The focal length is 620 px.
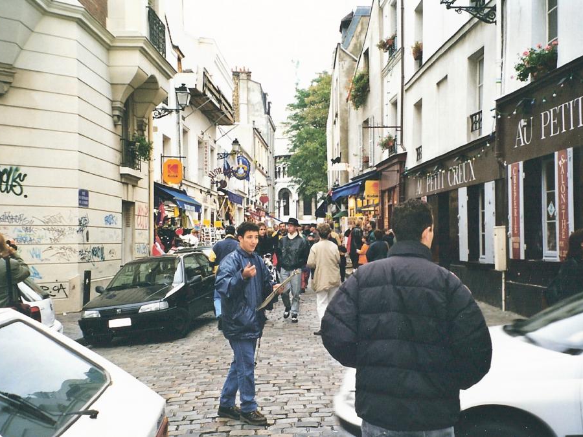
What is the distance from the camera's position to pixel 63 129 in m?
14.0

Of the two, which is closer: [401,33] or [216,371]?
[216,371]

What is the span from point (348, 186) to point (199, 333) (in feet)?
56.2

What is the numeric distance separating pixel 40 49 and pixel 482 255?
36.6 feet

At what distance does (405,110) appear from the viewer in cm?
2116

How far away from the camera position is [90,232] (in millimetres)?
14896

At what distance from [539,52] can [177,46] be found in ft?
60.0

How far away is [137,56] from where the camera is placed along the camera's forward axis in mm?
16240

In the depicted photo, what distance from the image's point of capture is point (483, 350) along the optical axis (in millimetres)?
2679

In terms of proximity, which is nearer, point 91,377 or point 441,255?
point 91,377

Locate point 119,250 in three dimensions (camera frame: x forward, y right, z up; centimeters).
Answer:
(1711, -474, -89)

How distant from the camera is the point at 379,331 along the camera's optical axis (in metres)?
2.79

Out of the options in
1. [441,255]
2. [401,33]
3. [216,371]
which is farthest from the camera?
[401,33]

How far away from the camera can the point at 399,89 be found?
868 inches

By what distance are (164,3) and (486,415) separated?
19.4 metres

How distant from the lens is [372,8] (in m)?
26.1

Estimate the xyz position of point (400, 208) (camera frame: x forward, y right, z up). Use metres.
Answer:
(3.05, 0.54, 0.05)

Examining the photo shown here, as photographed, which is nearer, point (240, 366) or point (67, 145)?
point (240, 366)

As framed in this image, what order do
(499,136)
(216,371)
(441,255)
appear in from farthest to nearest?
(441,255) > (499,136) > (216,371)

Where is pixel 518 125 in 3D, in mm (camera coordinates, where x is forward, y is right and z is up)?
(11736, 4348, 1774)

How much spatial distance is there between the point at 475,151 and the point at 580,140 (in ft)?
15.8

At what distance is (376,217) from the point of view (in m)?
25.9

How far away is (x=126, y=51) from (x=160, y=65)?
156cm
